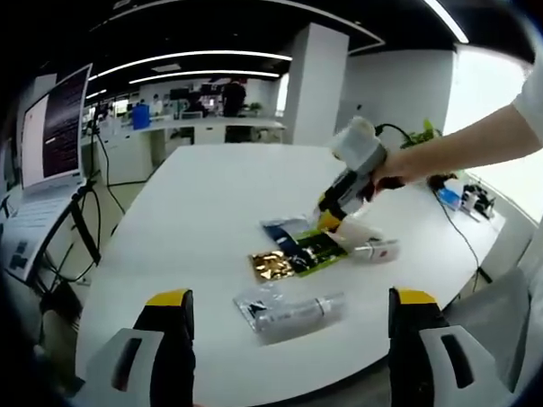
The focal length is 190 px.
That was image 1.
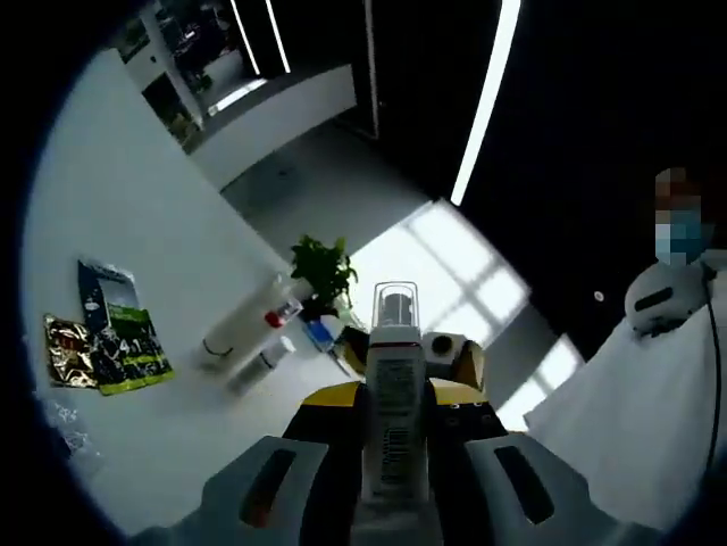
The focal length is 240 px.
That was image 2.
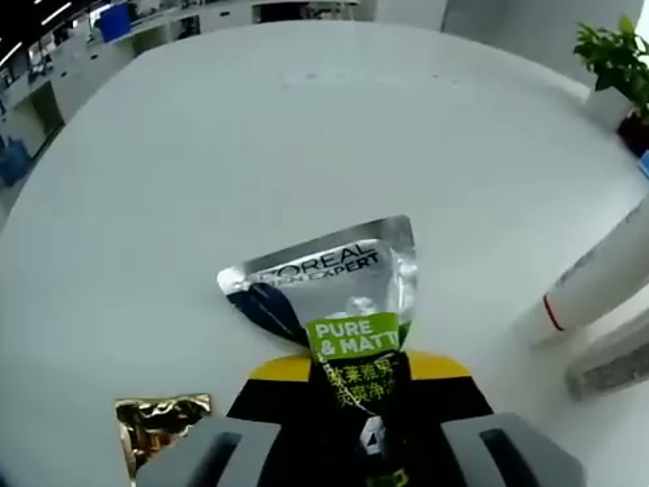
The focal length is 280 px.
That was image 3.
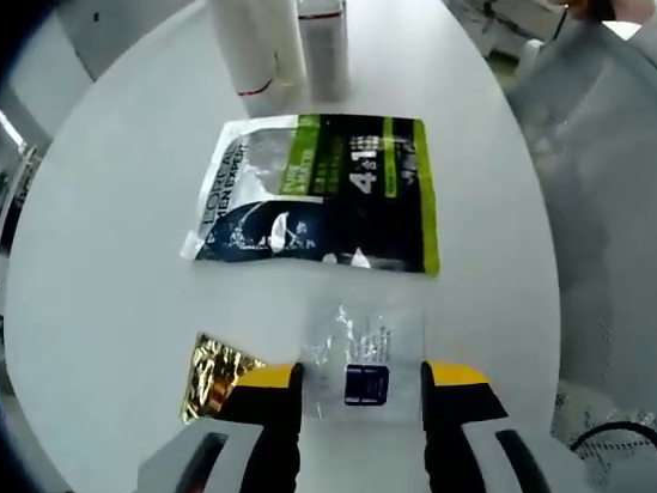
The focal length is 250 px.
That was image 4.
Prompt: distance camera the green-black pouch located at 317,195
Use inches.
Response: 6.0 inches

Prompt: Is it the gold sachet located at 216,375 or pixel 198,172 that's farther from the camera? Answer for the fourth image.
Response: pixel 198,172

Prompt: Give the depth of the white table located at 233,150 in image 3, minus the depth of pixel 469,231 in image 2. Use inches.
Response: -97.9 inches

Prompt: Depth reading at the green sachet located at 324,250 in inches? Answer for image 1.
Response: 13.5 inches

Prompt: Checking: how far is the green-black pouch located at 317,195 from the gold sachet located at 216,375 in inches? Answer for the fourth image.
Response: 4.9 inches

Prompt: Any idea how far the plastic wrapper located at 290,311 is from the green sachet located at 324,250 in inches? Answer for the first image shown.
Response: 6.5 inches

